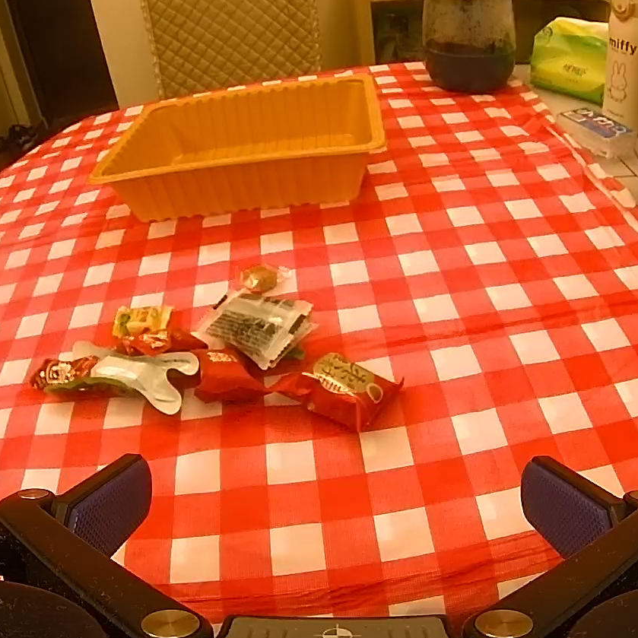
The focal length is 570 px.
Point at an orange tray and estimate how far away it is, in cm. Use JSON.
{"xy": [162, 153], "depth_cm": 61.8}
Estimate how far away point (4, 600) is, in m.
0.055
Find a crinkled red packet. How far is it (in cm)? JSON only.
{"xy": [335, 389], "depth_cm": 31.8}
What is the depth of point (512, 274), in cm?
41.7
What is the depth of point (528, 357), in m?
0.354
